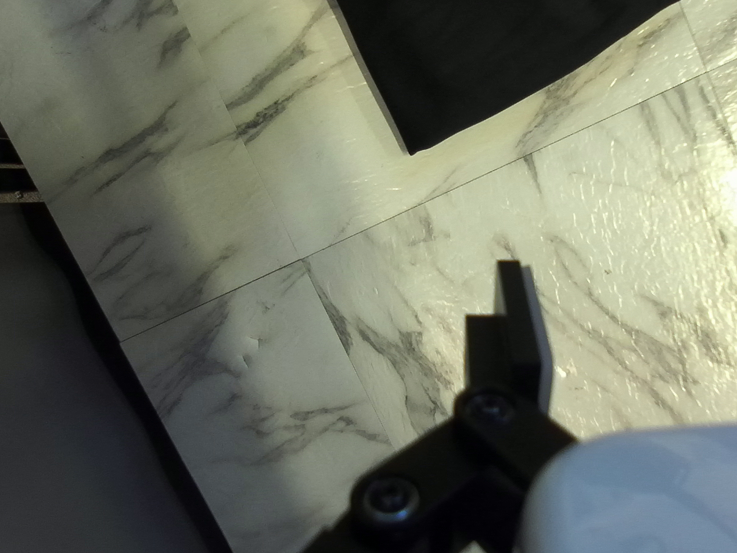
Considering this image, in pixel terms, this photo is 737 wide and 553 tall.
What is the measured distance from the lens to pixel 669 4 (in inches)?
14.98

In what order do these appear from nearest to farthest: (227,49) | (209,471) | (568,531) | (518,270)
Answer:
(568,531), (518,270), (227,49), (209,471)

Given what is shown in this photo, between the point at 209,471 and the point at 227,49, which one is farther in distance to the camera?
the point at 209,471

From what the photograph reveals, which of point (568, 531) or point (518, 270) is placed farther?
point (518, 270)

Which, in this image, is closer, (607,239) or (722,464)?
(722,464)

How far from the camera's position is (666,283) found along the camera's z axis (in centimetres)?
42.4

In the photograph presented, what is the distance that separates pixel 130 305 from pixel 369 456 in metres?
0.209

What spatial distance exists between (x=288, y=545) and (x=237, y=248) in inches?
9.11

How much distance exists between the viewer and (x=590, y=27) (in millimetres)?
385

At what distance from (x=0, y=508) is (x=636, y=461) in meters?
0.422

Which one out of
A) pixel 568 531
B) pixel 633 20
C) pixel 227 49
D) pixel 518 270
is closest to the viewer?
pixel 568 531

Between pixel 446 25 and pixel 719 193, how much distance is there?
0.701ft

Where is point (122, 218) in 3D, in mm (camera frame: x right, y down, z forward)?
(-176, -42, 488)

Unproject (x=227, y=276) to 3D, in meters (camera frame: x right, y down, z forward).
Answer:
(-0.101, 0.000, 0.480)

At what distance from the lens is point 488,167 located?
43.7 cm

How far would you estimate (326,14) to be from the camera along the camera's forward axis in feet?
1.455

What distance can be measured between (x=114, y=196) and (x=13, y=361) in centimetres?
13.0

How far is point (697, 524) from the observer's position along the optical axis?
0.215ft

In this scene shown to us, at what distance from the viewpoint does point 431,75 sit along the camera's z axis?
1.353 feet

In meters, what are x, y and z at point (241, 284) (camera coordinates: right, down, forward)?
(-0.091, 0.006, 0.479)

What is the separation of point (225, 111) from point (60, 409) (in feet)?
0.773

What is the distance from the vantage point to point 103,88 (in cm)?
47.8

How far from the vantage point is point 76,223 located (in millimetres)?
495
